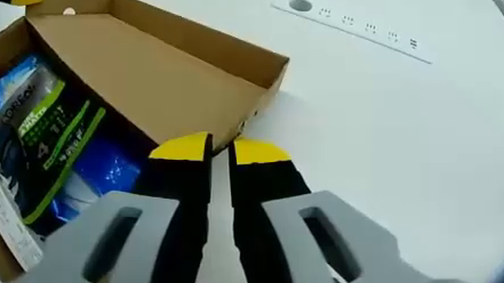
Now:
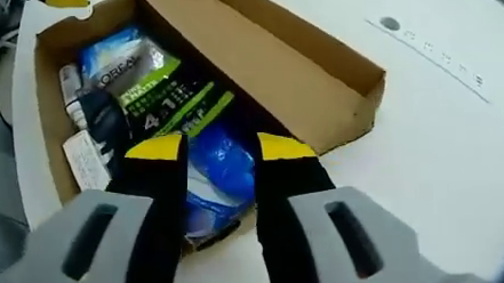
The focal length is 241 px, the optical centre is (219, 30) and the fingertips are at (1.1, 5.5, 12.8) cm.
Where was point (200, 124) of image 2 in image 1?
[79, 146]
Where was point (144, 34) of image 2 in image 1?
[41, 61]
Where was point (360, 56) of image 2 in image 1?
[259, 49]
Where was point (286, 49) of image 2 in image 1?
[179, 55]
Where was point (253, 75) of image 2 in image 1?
[132, 89]
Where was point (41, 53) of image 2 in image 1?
out of view
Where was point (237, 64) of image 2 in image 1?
[114, 80]
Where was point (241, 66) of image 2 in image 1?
[120, 81]
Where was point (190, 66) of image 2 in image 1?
[71, 88]
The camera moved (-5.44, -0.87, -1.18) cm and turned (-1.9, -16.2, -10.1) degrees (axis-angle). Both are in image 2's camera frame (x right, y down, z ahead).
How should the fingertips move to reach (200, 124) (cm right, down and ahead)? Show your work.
Match in image 1: (79, 146)
Lens distortion: too large to triangulate
Depth by eye: about 17.1 cm
Right of the camera: about -1.4 cm
Down from the camera: about 7.1 cm
Offset = (right, down, depth) - fingertips = (-1.4, 7.1, 17.1) - (1.1, 5.5, 12.8) = (-2.5, 1.6, 4.3) cm
Between the fingers? no
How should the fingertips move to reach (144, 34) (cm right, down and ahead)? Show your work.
Match in image 1: (41, 61)
Lens distortion: too large to triangulate
Depth by eye: about 31.0 cm
Right of the camera: about -9.9 cm
Down from the camera: about 0.6 cm
Offset = (right, down, depth) - fingertips = (-9.9, 0.6, 31.0) - (1.1, 5.5, 12.8) = (-11.0, -4.9, 18.2) cm
Between the fingers? no
